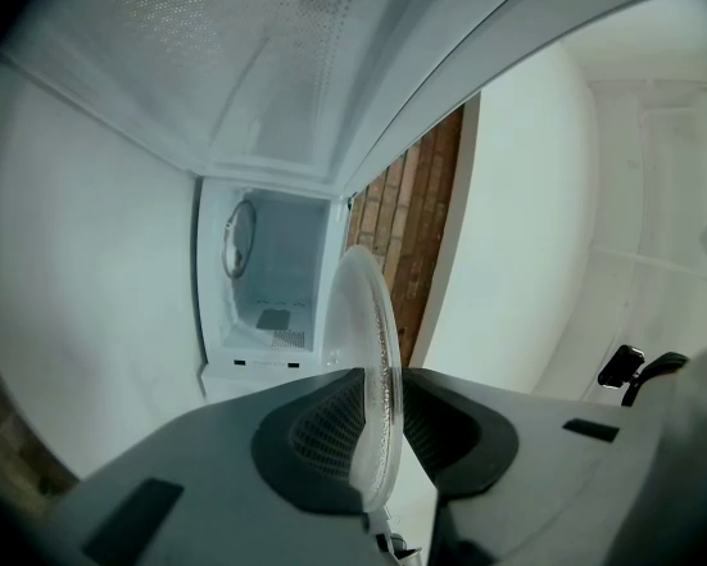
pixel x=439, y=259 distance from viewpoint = 682mm.
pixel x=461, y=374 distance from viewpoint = 857mm.
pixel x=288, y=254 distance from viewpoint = 530mm.
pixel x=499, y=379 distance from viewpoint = 1010mm.
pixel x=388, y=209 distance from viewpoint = 668mm.
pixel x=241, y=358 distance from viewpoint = 340mm.
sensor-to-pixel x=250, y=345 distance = 349mm.
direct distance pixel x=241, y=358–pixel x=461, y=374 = 971mm.
